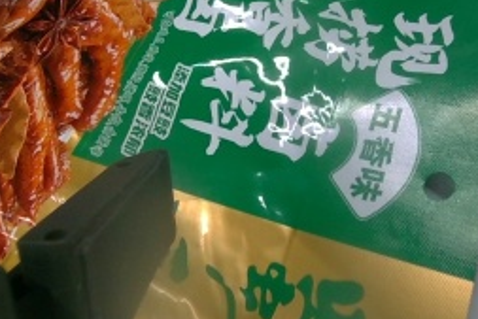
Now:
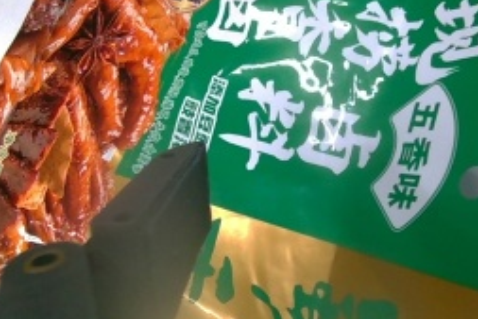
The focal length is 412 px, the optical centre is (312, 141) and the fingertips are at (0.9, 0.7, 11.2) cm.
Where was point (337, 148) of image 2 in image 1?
[295, 136]
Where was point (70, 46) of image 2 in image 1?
[30, 27]
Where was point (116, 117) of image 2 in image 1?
[75, 99]
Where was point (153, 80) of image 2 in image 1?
[117, 64]
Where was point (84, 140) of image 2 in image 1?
[40, 121]
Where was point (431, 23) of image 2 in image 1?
[391, 30]
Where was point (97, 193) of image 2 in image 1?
[51, 174]
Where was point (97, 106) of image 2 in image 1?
[56, 88]
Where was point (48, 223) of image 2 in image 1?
out of view
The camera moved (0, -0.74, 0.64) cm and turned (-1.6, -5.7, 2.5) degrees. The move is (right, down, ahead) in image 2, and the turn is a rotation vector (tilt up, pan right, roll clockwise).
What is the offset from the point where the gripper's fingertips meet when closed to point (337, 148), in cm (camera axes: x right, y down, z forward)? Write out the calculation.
Same point in image 1: (295, 136)
Lens distortion: small
Without the rotation = (295, 136) rotated by (1.6, 5.7, -2.5) degrees = (336, 124)
Shift in y = 124 - 148 = -24 px
Pixels from centre = 124 - 141 = -17 px
Depth = (focal length · move down - pixels from centre · move ahead) / shift = (412 · (-0.74) - (-17) · 0.64) / (-24) = (-304.88 - (-10.88)) / (-24) = -294 / (-24) = 12.2 cm
Right of the camera = (x - centre x) · depth / focal length = (337 - 312) · 12.2 / 412 = 0.7 cm
Down from the camera = (y - centre y) · depth / focal length = (148 - 141) · 12.2 / 412 = 0.2 cm
From the fingertips = (right, down, depth) - fingertips = (0.7, 0.2, 12.2) - (0.9, 0.7, 11.2) = (-0.2, -0.5, 1.0) cm
If I closed now, would that point be between the fingertips? maybe
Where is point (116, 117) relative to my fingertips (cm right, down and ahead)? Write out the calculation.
Same point in image 1: (75, 99)
Lens distortion: small
Without the rotation = (75, 99) rotated by (1.6, 5.7, -2.5) degrees = (124, 99)
Shift in y = 99 - 117 = -18 px
Pixels from centre = 99 - 141 = -42 px
Depth = (focal length · move down - pixels from centre · move ahead) / shift = (412 · (-0.74) - (-42) · 0.64) / (-18) = (-304.88 - (-26.88)) / (-18) = -278 / (-18) = 15.4 cm
Right of the camera = (x - centre x) · depth / focal length = (116 - 312) · 15.4 / 412 = -7.3 cm
Down from the camera = (y - centre y) · depth / focal length = (117 - 141) · 15.4 / 412 = -0.9 cm
From the fingertips = (right, down, depth) - fingertips = (-7.3, -0.9, 15.4) - (0.9, 0.7, 11.2) = (-8.2, -1.6, 4.2) cm
If I closed now, would that point be between the fingertips? no
